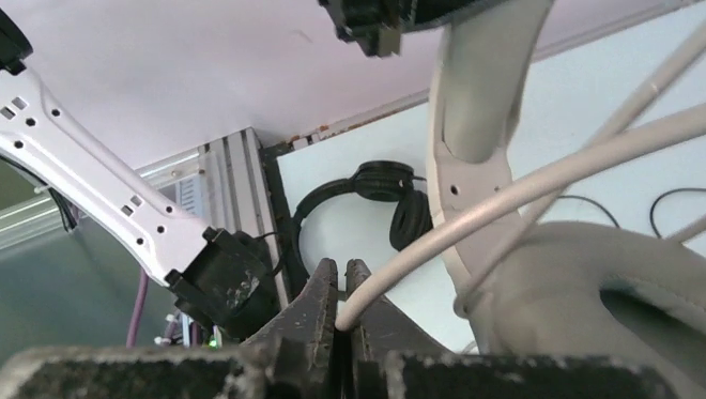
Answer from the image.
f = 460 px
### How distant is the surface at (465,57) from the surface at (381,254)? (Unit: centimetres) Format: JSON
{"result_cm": 37}

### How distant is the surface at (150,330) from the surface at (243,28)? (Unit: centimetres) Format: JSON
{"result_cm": 39}

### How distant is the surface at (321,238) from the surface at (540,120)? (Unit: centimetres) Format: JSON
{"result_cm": 32}

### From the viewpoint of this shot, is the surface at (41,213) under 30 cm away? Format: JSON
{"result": false}

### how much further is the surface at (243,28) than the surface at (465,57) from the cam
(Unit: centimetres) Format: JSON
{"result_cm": 42}

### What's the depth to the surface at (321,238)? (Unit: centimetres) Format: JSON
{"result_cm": 56}

